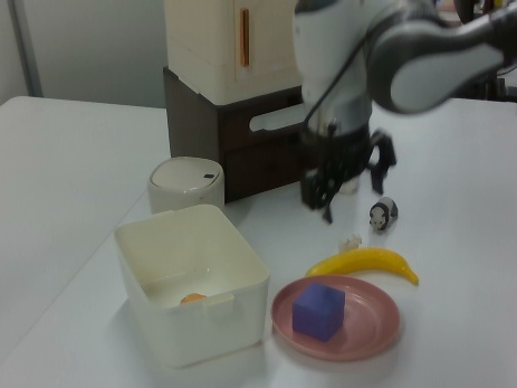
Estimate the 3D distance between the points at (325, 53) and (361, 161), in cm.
20.2
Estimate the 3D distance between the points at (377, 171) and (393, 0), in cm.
27.3
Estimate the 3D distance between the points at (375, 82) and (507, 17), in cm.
14.5
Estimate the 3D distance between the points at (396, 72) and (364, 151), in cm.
20.3
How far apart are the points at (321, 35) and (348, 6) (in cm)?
4.4
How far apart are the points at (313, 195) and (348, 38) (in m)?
0.238
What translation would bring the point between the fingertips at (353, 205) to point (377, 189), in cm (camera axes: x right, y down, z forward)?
3.7, -2.4, -0.4
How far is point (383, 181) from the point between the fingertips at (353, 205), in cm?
5.6
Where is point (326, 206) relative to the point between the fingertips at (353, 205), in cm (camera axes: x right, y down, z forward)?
-4.9, 0.5, -4.1
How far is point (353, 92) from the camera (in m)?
0.865
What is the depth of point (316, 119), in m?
0.903
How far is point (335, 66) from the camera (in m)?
0.833
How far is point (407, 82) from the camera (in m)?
0.747
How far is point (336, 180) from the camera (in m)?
0.979
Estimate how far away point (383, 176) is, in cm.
102.8
